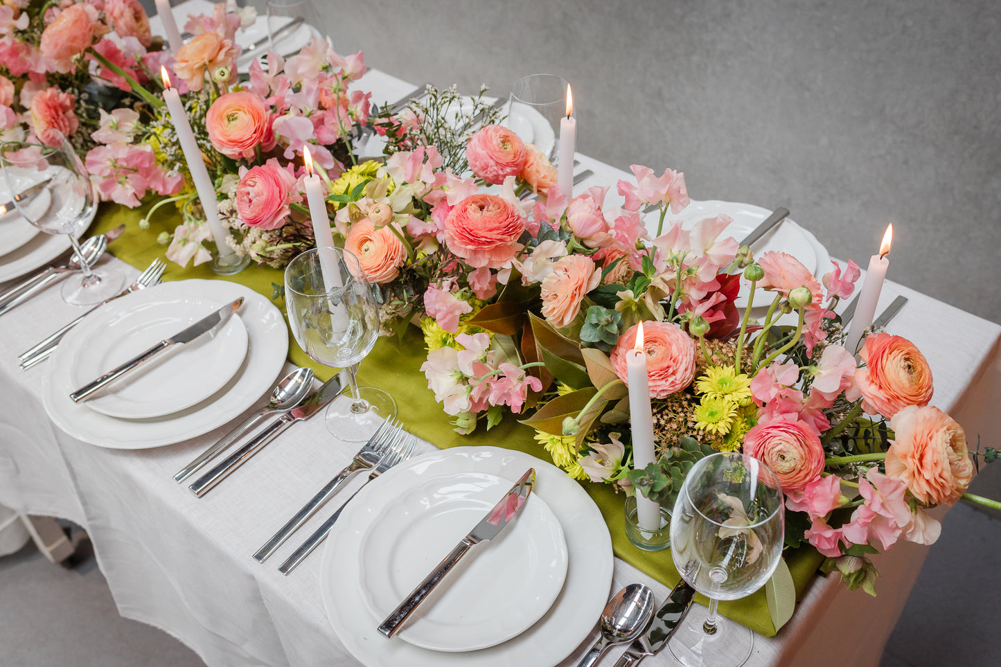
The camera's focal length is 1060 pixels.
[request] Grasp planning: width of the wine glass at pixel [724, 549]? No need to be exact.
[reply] 8 cm
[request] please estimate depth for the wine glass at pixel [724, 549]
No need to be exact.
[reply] 81 cm
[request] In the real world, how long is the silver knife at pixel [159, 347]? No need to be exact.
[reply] 21 cm
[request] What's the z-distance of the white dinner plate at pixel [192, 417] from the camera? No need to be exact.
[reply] 108 cm
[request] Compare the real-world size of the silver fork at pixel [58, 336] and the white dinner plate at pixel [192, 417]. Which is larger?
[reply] The white dinner plate
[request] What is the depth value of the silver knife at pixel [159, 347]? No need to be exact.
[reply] 114 cm
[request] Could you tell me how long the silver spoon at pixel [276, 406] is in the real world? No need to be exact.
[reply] 18 cm
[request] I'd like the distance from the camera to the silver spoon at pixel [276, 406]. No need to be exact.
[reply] 109 cm
